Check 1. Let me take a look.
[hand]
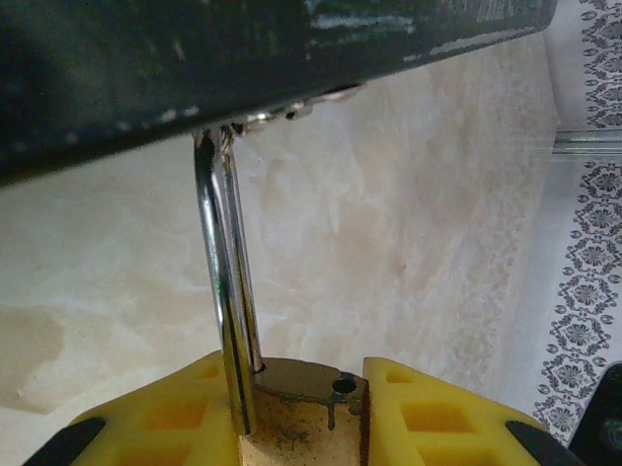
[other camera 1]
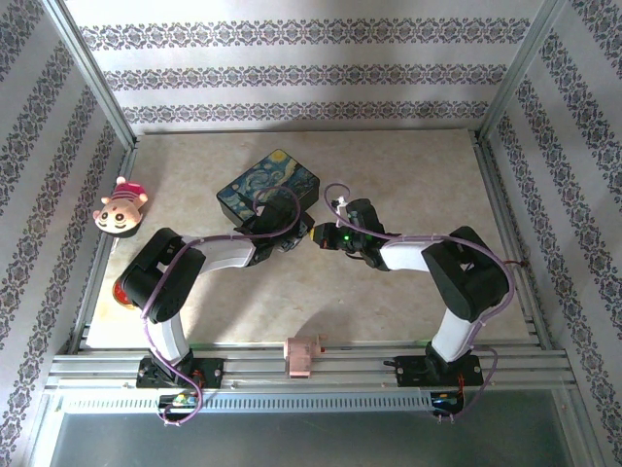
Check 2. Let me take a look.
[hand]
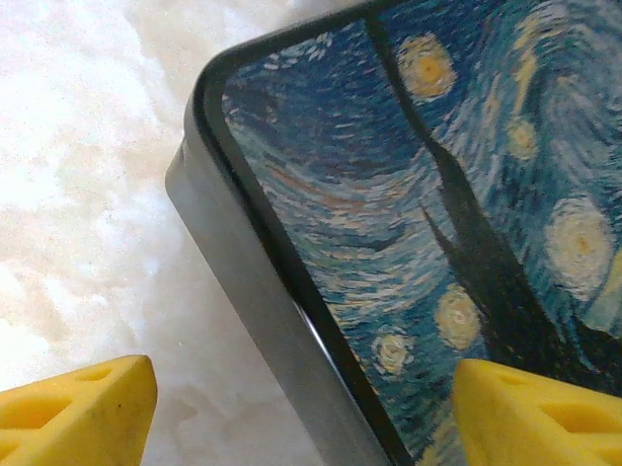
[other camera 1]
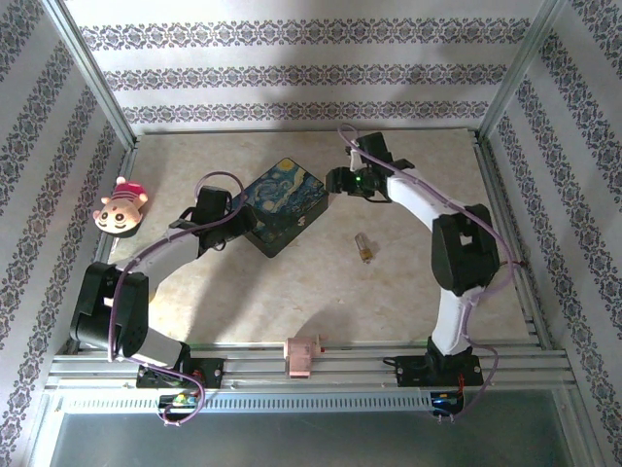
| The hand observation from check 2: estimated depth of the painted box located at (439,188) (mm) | 102 |
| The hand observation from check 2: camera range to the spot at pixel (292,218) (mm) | 86 |
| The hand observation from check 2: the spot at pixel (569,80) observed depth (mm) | 126 |
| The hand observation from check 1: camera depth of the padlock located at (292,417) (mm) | 73 |
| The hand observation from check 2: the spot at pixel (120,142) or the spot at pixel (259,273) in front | spot at pixel (259,273) |
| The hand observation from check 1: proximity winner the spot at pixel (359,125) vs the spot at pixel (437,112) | spot at pixel (359,125) |
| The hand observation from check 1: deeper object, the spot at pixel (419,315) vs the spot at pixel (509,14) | spot at pixel (419,315) |
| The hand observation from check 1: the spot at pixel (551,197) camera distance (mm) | 659 |
